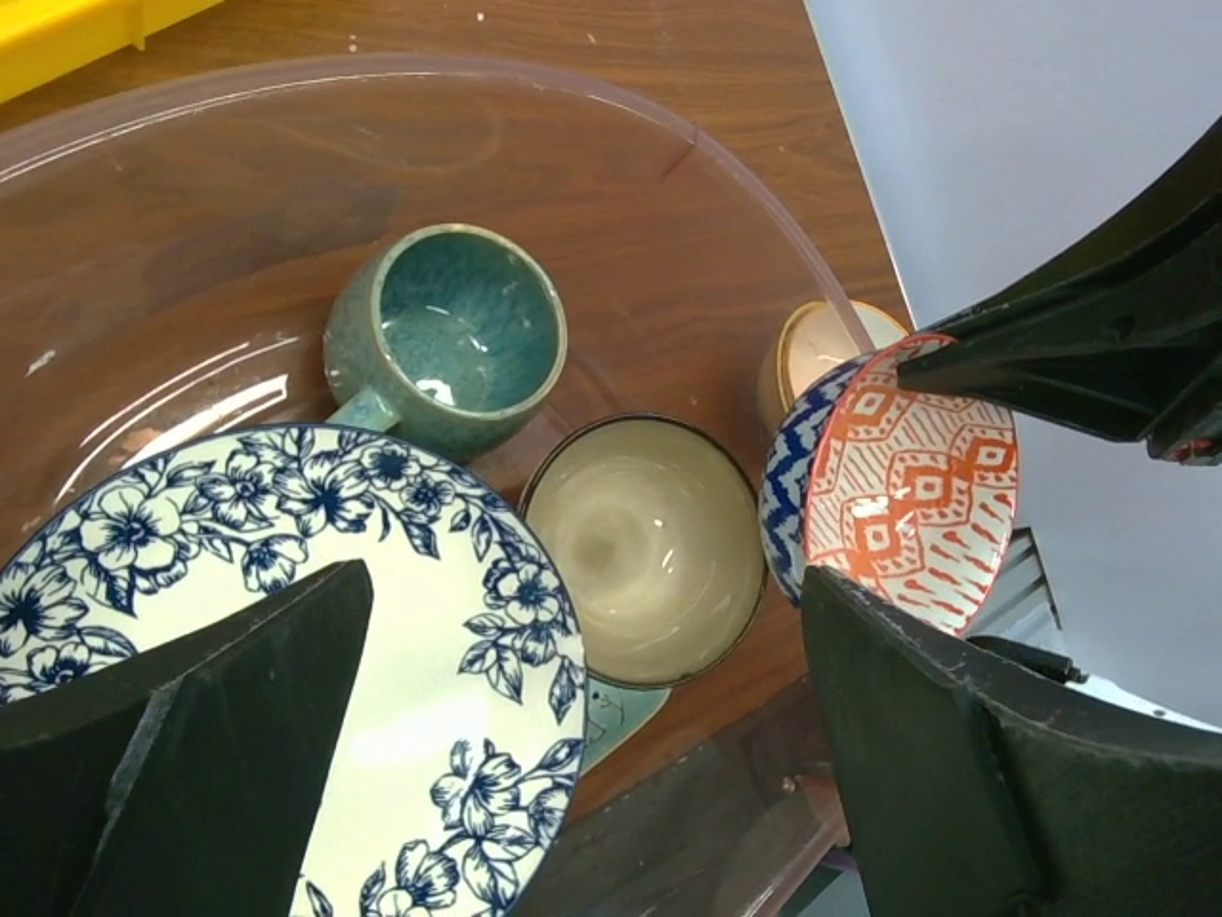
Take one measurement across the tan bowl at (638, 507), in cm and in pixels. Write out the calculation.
Real span ≈ 12.9 cm
Edge pixels: (604, 421), (708, 667)
Span in the image = √((708 − 604)² + (667 − 421)²) = 267 px
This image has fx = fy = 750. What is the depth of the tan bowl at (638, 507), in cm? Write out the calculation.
Distance from the camera = focal length × real span / span in the image = 750 × 12.9 / 267 = 36.2 cm
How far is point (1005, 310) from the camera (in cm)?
24.0
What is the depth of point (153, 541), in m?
0.26
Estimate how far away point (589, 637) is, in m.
0.36
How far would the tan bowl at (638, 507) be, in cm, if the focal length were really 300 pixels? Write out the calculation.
Distance from the camera = focal length × real span / span in the image = 300 × 12.9 / 267 = 14.5 cm
